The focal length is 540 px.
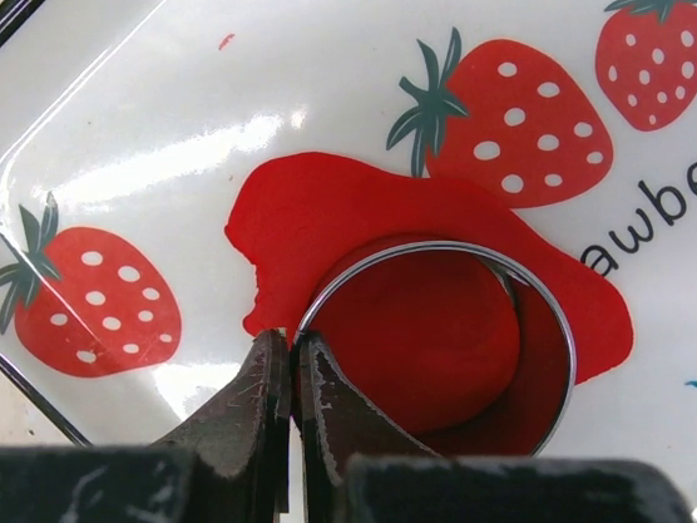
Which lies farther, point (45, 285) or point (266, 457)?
point (45, 285)

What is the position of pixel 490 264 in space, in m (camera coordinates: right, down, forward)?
(0.042, 0.001, 0.163)

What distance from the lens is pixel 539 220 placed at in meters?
0.164

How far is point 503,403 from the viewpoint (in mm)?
166

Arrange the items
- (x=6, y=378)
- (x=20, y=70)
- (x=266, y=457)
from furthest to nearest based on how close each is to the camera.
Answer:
1. (x=6, y=378)
2. (x=20, y=70)
3. (x=266, y=457)

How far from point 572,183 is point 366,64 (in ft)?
0.226

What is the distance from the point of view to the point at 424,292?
0.538 feet

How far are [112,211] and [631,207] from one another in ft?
0.504

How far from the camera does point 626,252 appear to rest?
0.548 ft

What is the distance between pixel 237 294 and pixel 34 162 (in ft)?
0.236

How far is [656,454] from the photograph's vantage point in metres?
0.180

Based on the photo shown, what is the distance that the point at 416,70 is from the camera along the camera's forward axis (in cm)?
15.5

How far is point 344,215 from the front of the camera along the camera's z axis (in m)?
0.161

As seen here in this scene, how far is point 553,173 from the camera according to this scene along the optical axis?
16.2cm

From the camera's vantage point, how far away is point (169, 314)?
164mm

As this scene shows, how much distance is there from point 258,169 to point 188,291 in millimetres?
43

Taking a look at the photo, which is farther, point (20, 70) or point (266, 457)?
point (20, 70)

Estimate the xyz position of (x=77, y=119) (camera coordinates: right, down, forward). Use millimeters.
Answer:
(-79, -41, 153)

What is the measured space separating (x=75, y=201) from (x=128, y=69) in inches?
1.65

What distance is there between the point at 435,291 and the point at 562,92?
6.7 cm

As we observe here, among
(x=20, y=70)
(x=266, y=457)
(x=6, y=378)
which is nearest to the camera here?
(x=266, y=457)

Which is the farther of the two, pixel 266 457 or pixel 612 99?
pixel 612 99

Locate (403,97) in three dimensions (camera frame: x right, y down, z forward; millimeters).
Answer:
(15, -47, 156)
